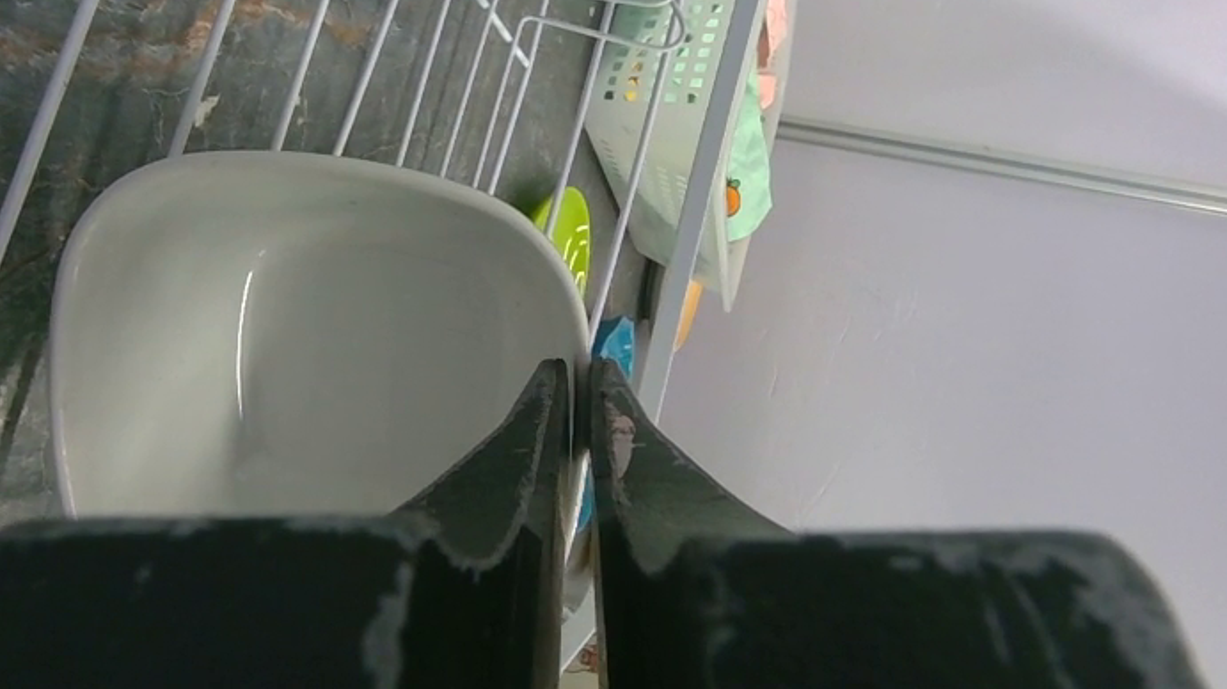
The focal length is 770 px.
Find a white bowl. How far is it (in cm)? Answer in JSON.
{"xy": [316, 306], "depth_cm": 17.9}
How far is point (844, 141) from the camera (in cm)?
108.7
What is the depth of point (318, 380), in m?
0.182
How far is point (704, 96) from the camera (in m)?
0.453
